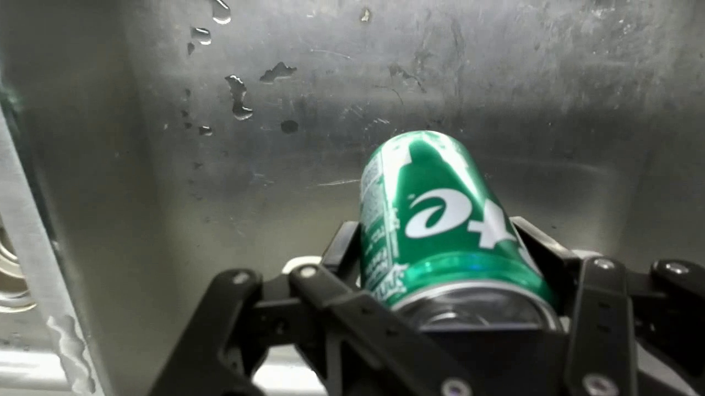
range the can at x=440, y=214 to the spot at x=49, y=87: 21 cm
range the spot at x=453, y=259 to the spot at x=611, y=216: 26 cm
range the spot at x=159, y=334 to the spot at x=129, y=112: 18 cm
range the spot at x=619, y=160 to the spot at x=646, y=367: 23 cm
